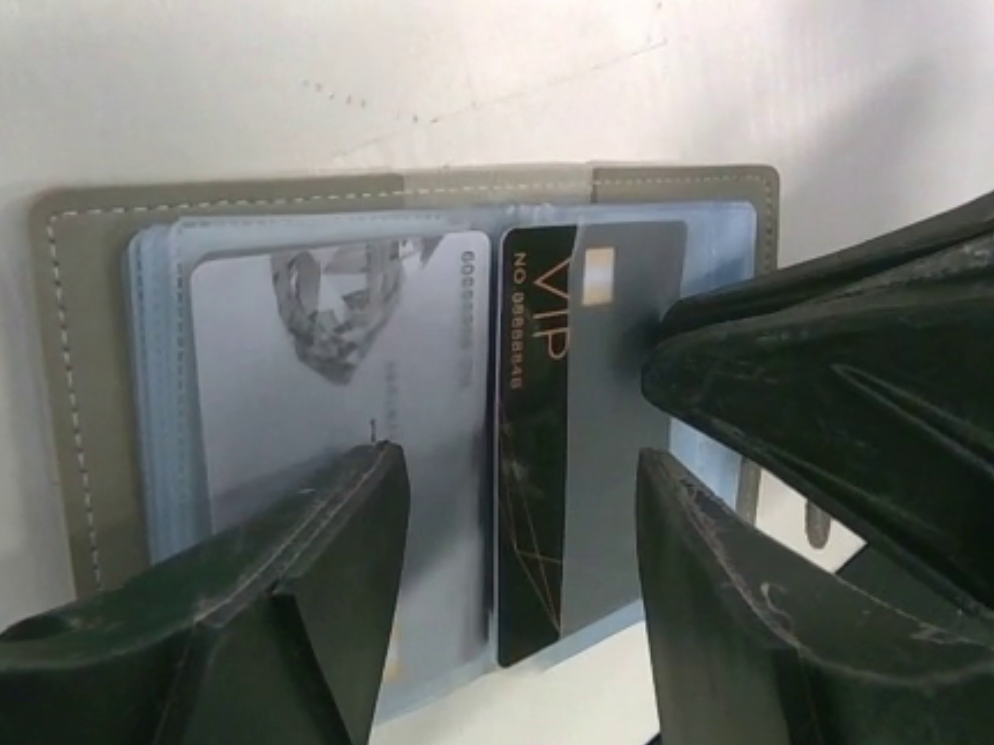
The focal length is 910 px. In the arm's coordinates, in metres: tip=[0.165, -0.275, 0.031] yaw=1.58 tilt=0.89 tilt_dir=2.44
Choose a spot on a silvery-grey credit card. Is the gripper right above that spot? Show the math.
Silvery-grey credit card: at (584, 291)
Spot straight below the gripper: (447, 426)
Offset right in the picture ≈ 0.032 m
Offset up in the picture ≈ 0.022 m
Picture right, in the arm's axes = (cos(yaw), sin(yaw)) = (cos(1.58), sin(1.58)) = (-0.009, 1.000)
Picture up, in the arm's axes = (-sin(yaw), cos(yaw)) = (-1.000, -0.009)
Move = offset right × picture right + offset up × picture up = 0.032 × (-0.009, 1.000) + 0.022 × (-1.000, -0.009) = (-0.022, 0.032) m
New position = tip + move = (0.165, -0.275) + (-0.022, 0.032) = (0.143, -0.243) m
Length of the move = √((-0.022)² + 0.032²) = 0.039 m
Lined up (within 0.02 m)? 0.039 ≥ 0.02, so no
